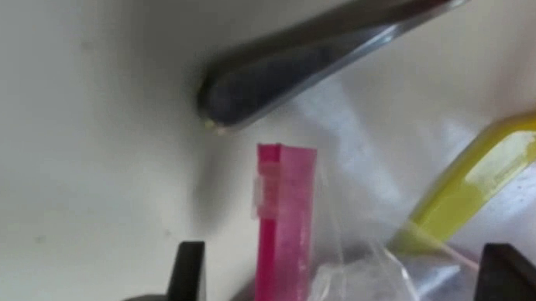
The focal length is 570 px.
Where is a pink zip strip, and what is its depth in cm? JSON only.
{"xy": [284, 250], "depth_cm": 14.6}
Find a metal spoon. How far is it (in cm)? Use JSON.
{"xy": [323, 53], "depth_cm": 15.3}
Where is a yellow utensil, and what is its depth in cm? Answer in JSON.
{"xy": [509, 150], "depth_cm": 20.2}
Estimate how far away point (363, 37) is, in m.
0.15
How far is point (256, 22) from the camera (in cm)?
14.4
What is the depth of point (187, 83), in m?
0.14
